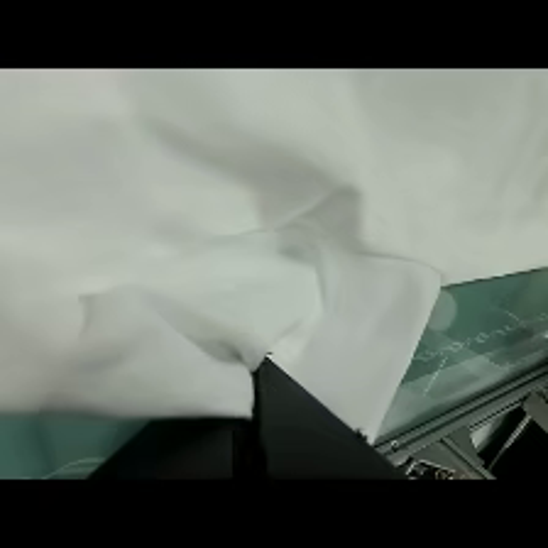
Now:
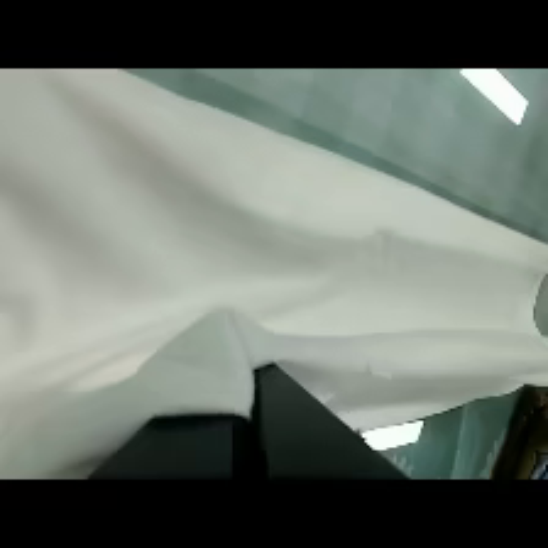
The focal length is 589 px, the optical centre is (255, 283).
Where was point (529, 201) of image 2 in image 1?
out of view
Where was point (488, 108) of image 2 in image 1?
out of view
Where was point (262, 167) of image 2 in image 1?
out of view
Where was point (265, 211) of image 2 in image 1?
out of view
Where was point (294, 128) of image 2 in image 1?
out of view
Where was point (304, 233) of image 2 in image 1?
out of view
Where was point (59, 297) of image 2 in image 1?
out of view
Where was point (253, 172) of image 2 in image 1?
out of view
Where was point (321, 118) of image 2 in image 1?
out of view
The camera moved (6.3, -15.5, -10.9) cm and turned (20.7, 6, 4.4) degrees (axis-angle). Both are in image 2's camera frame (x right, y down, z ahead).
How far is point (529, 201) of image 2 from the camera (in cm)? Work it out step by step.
Match in image 1: out of view, so can't triangulate
Depth ~ 53.6 cm
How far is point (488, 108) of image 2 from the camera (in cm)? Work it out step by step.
Match in image 1: out of view, so can't triangulate
Depth ~ 43.5 cm
